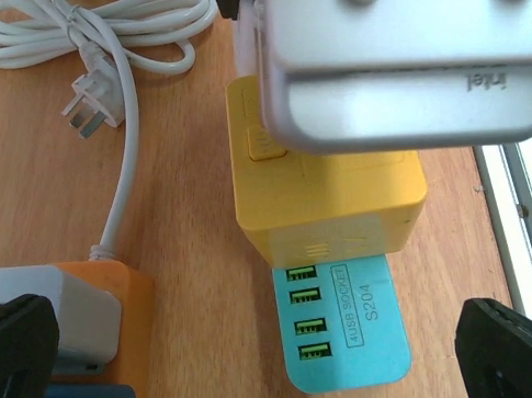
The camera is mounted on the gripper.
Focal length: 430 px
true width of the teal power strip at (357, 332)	4.8 centimeters
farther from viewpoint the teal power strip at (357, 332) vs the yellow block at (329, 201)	the teal power strip
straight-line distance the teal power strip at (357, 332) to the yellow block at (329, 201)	6.8 centimeters
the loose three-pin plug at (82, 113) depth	25.5 centimeters
